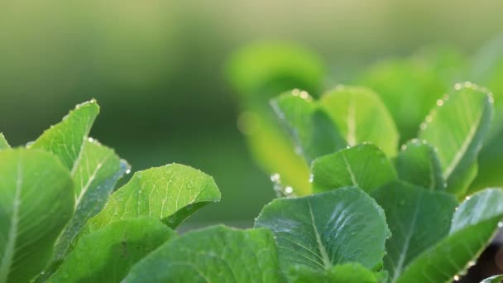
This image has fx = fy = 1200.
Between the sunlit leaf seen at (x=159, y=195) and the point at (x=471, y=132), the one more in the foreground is the sunlit leaf seen at (x=159, y=195).
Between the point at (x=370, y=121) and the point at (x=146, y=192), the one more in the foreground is the point at (x=146, y=192).
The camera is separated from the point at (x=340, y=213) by 71.3 centimetres.
